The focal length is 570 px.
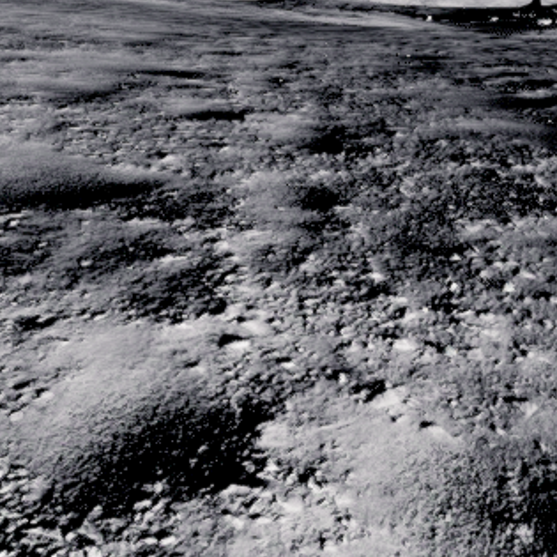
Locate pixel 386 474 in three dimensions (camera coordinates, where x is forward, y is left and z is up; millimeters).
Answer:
(1630, -304, -565)

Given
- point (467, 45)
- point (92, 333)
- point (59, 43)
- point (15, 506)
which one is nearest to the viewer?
point (15, 506)

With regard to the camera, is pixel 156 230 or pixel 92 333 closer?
pixel 92 333

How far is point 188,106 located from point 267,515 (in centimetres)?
452

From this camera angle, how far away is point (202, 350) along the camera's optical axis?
1950mm

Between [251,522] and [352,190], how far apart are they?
2792 millimetres

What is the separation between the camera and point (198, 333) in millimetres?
2039

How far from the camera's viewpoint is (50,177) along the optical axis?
3161 mm

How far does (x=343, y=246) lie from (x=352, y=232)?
0.22 metres

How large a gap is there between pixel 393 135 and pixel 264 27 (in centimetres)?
1027

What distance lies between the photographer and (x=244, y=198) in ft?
11.1

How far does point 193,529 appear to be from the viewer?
51.1 inches

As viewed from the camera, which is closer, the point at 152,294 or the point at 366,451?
the point at 366,451

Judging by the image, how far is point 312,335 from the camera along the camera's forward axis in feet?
7.19

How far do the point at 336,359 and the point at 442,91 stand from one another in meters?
6.21

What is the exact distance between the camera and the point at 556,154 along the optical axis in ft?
17.0

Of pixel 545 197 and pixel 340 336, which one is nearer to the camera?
pixel 340 336

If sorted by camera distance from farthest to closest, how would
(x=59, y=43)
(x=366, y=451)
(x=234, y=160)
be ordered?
1. (x=59, y=43)
2. (x=234, y=160)
3. (x=366, y=451)

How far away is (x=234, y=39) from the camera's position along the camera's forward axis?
10633 mm

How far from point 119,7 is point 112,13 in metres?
2.00

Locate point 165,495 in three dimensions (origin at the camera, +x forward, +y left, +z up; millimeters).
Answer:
(1365, 287, -558)

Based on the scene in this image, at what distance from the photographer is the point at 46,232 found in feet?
8.30

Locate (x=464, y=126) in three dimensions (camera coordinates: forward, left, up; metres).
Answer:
(5.88, -1.62, 1.32)
